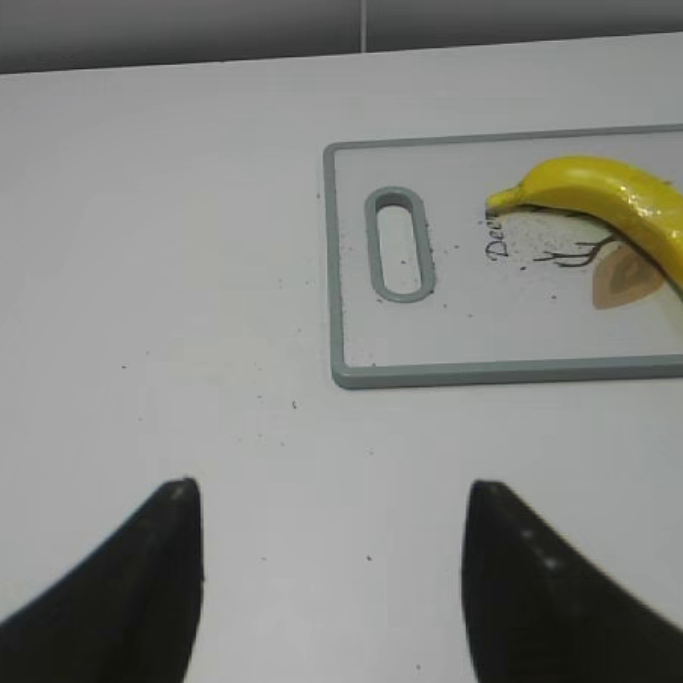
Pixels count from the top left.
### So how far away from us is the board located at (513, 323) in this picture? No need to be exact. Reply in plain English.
43 centimetres from the camera.

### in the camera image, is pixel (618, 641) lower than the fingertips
Yes.

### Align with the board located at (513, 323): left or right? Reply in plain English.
Easy: right.

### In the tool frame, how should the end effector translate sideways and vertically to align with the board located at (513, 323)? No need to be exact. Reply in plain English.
Move the gripper 11 centimetres to the right and 7 centimetres down.

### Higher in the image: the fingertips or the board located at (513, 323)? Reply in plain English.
In the image, the board located at (513, 323) appears higher than the fingertips.

